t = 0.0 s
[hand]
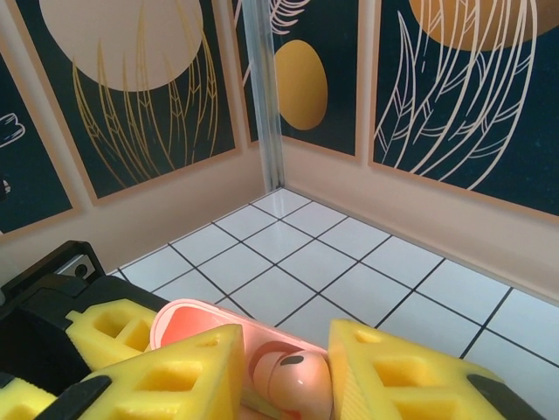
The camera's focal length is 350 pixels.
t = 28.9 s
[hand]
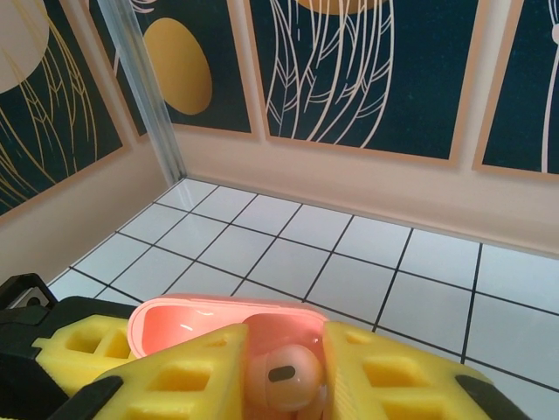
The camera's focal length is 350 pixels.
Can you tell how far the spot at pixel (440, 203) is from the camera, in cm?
54.7

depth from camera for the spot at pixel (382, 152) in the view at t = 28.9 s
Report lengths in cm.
54.9

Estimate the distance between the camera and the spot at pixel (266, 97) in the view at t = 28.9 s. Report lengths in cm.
59.9

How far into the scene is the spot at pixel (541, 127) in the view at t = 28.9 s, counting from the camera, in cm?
42.0

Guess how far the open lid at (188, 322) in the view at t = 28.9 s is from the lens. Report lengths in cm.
9.8

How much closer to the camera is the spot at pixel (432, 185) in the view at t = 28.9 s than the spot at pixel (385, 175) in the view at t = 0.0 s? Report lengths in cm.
9.9

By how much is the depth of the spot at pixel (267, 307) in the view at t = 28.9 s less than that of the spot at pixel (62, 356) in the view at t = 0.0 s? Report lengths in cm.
2.6

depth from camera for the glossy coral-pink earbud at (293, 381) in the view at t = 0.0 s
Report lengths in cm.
8.4

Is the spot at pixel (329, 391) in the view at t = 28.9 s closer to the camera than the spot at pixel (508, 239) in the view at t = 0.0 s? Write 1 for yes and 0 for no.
1

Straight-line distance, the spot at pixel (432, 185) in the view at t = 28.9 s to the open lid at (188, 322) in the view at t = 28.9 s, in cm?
51.9

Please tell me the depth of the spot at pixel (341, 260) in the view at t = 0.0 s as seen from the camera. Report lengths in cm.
58.6

